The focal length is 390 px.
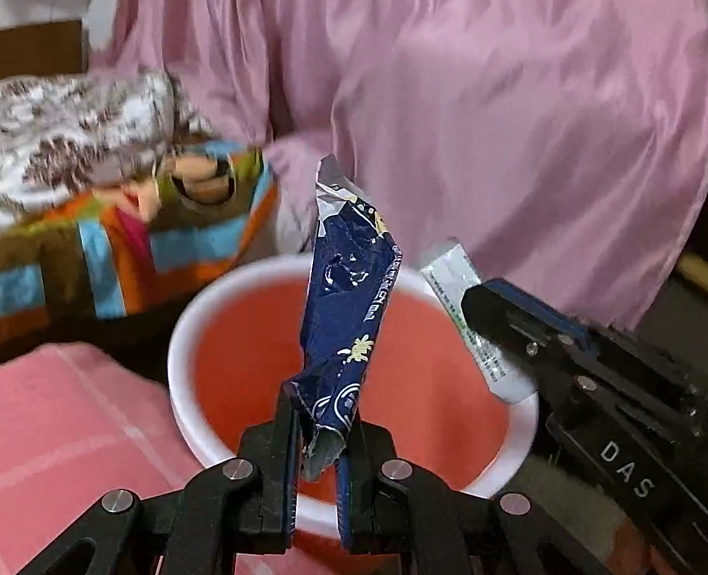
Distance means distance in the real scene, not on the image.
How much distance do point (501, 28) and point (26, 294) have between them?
2.403ft

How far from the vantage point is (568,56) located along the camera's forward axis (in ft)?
1.238

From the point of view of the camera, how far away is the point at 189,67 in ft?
3.366

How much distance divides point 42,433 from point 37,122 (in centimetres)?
95.7

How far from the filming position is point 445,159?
1.632 feet

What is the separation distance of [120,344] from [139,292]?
0.096m

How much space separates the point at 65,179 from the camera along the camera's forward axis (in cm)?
53.0

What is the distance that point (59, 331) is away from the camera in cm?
43.4

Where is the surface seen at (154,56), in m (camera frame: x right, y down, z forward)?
(-0.710, -0.865, 1.114)

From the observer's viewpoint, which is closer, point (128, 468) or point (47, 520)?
point (47, 520)

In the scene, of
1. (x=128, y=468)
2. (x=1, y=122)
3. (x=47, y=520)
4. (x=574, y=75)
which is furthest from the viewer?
(x=1, y=122)

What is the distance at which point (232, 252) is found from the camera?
0.625 metres

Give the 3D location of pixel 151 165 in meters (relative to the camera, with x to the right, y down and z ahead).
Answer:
(-0.422, -0.263, 0.713)

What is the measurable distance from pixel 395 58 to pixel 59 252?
536 millimetres

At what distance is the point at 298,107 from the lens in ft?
3.108

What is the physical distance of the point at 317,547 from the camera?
0.183m

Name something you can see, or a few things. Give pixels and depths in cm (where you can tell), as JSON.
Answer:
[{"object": "bright patchwork cover", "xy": [89, 259], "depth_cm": 44.4}, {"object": "crumpled dark blue wrapper", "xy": [347, 310]}, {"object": "pink curtain", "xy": [469, 56], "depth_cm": 42.8}, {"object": "bucket", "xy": [247, 284], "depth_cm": 33.5}]

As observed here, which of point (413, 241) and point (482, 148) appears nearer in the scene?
point (482, 148)
